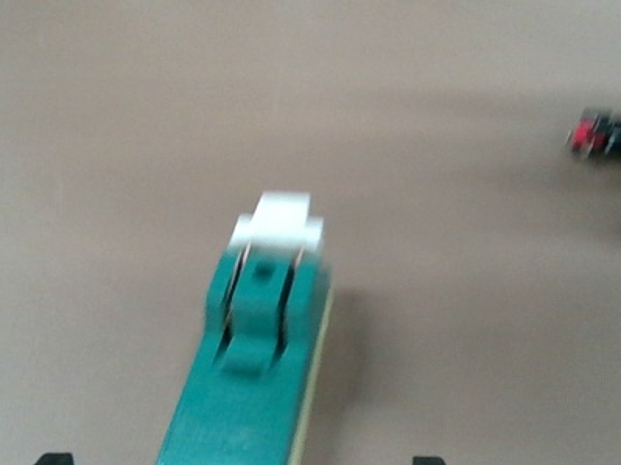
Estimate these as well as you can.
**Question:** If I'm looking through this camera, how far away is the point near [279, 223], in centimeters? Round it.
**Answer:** ~26 cm

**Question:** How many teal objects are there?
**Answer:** There is one teal object.

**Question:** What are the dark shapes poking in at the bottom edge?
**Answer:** The gripper's fingertips

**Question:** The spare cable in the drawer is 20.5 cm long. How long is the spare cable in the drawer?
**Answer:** 20.5 cm

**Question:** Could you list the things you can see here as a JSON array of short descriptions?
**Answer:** ["teal object with a white tip", "small red and black object", "two dark gripper tips", "plain brownish-grey surface"]

